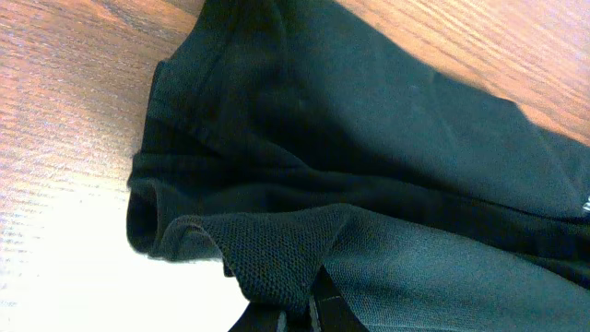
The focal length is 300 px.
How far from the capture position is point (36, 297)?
142 millimetres

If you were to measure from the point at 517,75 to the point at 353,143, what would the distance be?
0.630 ft

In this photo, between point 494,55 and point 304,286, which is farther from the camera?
point 494,55

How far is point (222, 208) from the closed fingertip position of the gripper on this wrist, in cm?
7.6

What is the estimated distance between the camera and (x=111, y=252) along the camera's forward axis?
0.503ft

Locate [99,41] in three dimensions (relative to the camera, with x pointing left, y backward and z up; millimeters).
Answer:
(98, -147, 62)

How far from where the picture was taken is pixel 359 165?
0.670ft

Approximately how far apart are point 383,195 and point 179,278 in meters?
0.141

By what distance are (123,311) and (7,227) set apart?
0.220 feet

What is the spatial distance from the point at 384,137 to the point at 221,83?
0.114 m

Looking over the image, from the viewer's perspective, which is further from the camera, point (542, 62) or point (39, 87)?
point (542, 62)

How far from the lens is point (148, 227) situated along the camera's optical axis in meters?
0.155

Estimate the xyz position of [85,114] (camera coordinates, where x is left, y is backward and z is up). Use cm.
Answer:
(10.4, -14.6, 2.5)

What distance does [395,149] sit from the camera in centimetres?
21.2

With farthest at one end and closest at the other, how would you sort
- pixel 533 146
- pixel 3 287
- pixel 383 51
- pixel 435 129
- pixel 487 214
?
pixel 533 146 > pixel 487 214 > pixel 435 129 > pixel 383 51 > pixel 3 287

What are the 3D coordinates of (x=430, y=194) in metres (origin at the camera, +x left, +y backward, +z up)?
(-0.103, -0.231, -0.021)

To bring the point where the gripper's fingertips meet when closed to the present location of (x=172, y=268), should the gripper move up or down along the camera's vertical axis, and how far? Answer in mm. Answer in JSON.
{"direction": "down", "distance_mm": 23}

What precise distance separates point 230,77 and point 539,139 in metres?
0.290

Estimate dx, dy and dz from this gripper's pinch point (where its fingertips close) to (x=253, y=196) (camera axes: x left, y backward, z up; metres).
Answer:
(0.024, -0.074, 0.017)

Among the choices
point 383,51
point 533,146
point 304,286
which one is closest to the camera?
point 304,286

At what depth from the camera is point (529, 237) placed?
0.892ft

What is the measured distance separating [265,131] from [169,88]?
5.7 cm

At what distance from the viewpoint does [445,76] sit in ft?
0.776

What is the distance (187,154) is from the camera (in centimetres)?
16.3

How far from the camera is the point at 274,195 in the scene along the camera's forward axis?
17.5cm

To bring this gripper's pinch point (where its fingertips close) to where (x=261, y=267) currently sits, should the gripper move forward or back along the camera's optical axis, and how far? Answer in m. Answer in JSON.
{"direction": "back", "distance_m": 0.019}

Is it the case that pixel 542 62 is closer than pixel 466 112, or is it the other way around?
pixel 466 112
